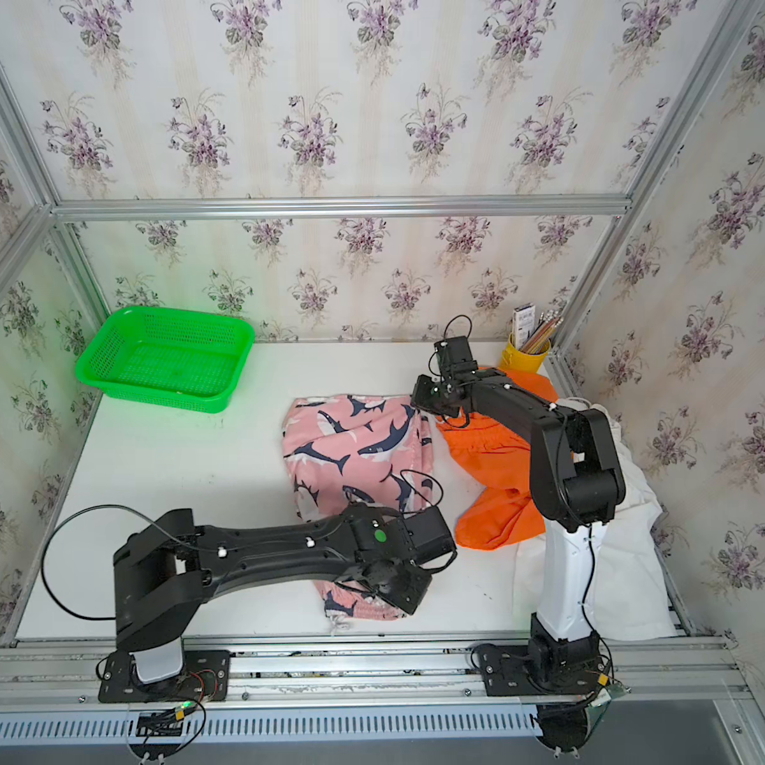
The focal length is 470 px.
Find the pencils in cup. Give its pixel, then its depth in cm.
(531, 332), 108.6 cm
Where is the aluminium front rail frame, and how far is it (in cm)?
(29, 698), 73.0 cm
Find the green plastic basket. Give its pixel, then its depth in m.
(179, 359), 1.187 m
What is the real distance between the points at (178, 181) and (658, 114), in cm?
91.9
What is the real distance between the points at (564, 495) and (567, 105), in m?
0.73
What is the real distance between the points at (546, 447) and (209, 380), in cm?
80.0
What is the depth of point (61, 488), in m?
1.01
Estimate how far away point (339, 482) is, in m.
0.94
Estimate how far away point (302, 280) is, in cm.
114.1
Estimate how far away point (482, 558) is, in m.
0.88
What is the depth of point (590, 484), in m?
0.56
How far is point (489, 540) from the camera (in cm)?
88.1
